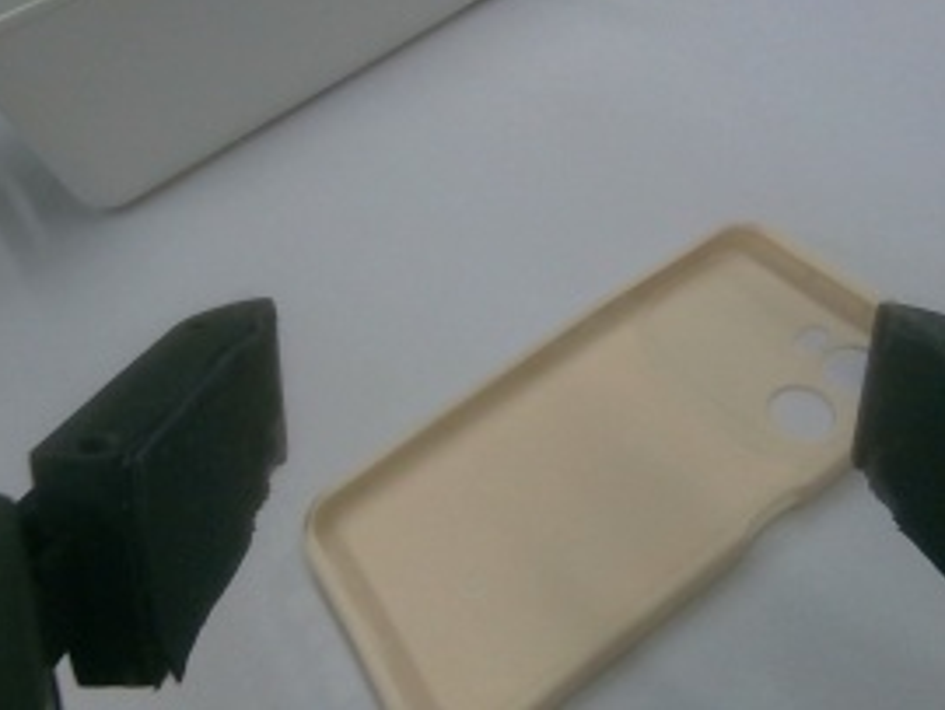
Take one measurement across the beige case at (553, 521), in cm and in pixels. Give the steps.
True size ≈ 16.9 cm
Opposite edges: (362, 653), (873, 302)
Apparent size = √((873 - 362)² + (653 - 302)²) = 620 px
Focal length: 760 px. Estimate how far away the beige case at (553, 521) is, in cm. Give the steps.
Distance = focal length · true size / apparent size = 760 · 16.9 / 620 = 20.7 cm
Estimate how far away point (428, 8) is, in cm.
38.3
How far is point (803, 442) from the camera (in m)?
0.200
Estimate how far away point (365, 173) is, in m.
0.324
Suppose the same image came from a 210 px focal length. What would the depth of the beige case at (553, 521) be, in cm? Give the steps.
Distance = focal length · true size / apparent size = 210 · 16.9 / 620 = 5.7 cm
